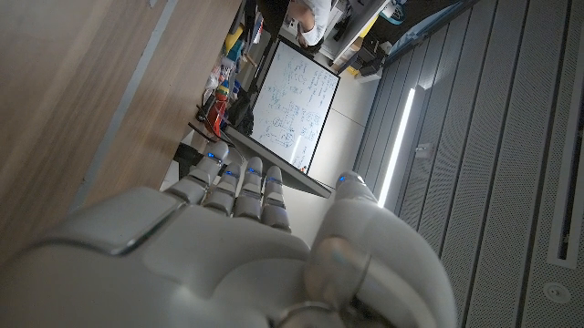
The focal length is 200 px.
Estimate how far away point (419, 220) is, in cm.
156.1
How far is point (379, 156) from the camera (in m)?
2.21
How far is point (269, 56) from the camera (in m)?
1.99
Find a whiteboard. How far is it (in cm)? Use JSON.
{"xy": [298, 87], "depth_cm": 205.1}
